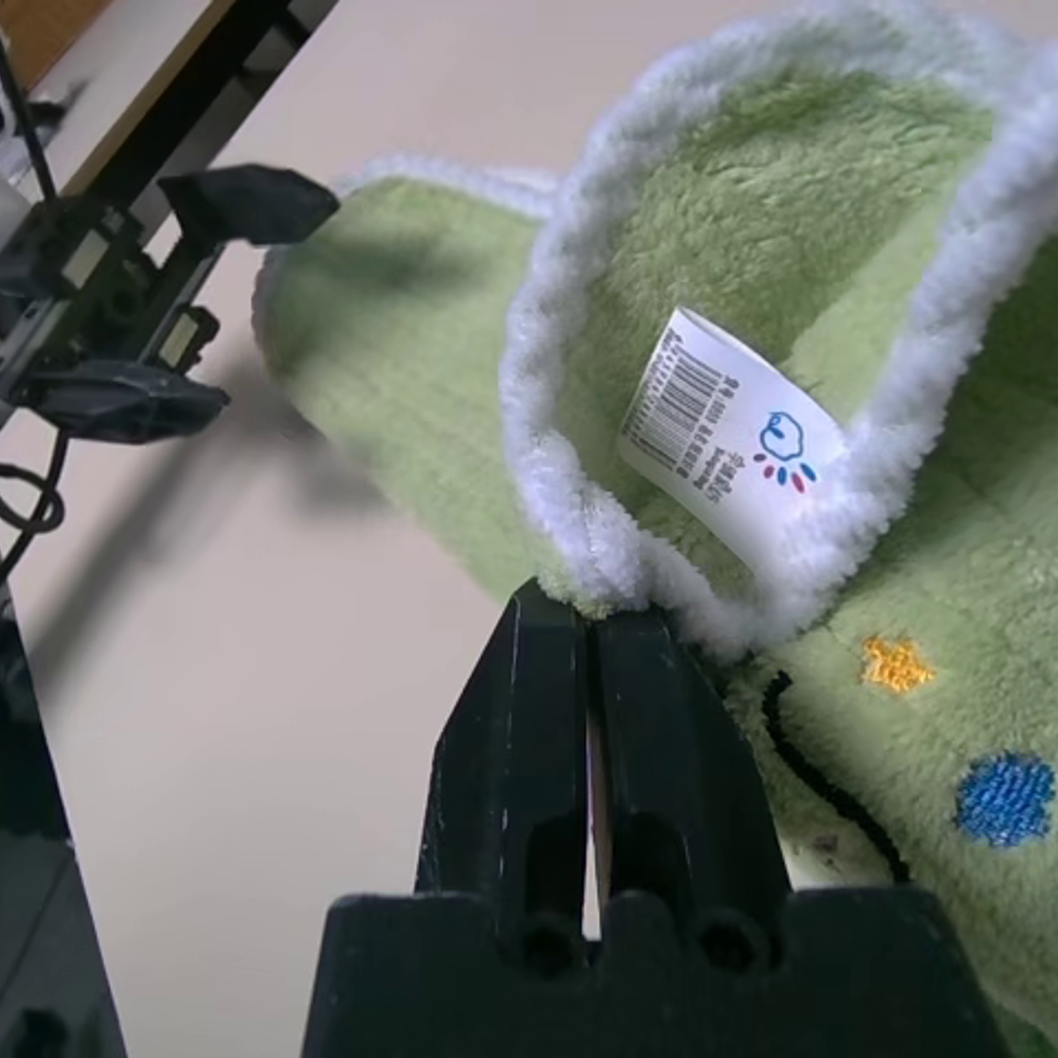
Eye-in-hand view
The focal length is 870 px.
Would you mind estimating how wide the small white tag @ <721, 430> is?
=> Around 31 mm
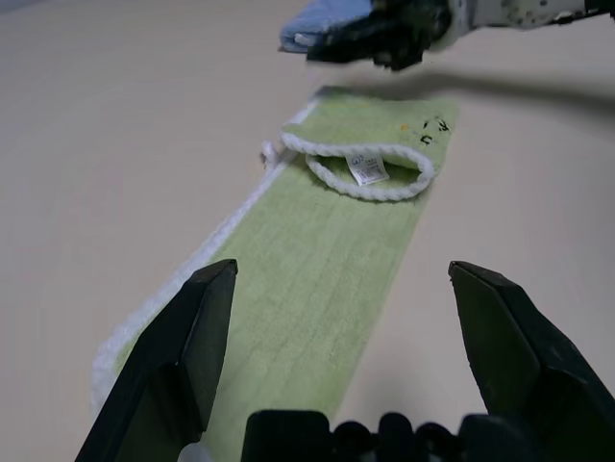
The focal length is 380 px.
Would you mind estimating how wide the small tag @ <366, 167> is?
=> Around 24 mm
